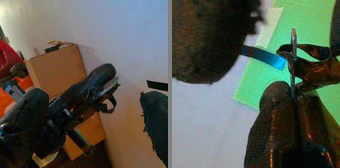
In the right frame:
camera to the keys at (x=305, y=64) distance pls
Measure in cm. Its depth is about 7.6 cm.
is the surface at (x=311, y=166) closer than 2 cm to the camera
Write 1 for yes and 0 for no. 0
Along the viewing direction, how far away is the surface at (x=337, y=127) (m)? That's 0.064 m.
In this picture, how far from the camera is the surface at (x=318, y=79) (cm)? Close to 7.6 cm.
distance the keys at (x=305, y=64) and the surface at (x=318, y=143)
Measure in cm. Approximately 3.1 cm.
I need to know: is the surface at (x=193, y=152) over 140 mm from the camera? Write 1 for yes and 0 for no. 1
